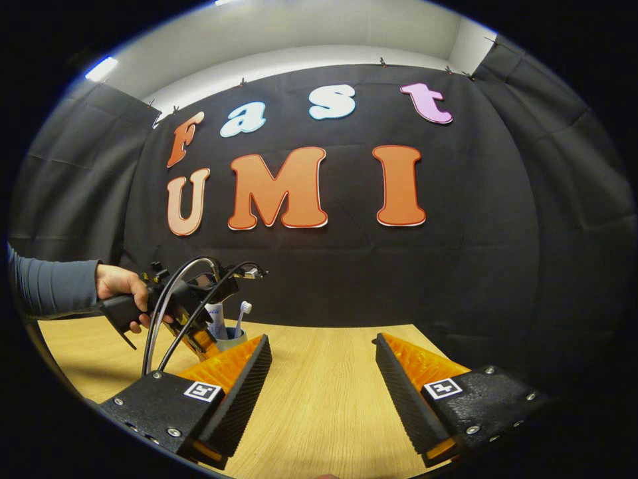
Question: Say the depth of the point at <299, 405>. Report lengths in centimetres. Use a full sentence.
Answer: The point at <299, 405> is at a depth of 25.8 cm.

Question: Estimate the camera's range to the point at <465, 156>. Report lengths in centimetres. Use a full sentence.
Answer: The point at <465, 156> lies at roughly 56.6 cm from the camera.

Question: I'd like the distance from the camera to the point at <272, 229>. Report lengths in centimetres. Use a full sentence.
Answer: The z-distance from the camera to the point at <272, 229> is 71.1 cm.

